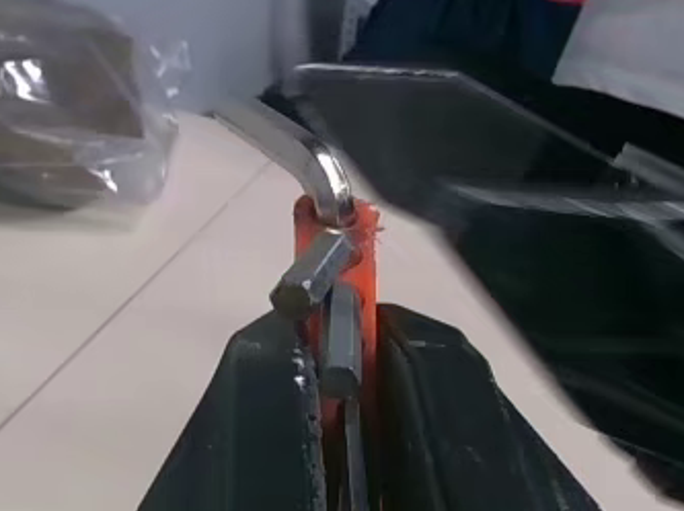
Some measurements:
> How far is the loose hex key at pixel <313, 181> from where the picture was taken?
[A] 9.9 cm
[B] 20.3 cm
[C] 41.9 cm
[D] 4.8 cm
[A] 9.9 cm
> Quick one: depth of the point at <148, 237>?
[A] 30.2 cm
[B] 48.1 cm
[B] 48.1 cm
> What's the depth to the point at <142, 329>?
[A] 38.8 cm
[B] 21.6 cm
[A] 38.8 cm
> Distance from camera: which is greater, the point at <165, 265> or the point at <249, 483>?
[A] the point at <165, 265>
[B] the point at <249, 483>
[A] the point at <165, 265>
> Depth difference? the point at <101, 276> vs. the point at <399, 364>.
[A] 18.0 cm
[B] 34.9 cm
[B] 34.9 cm
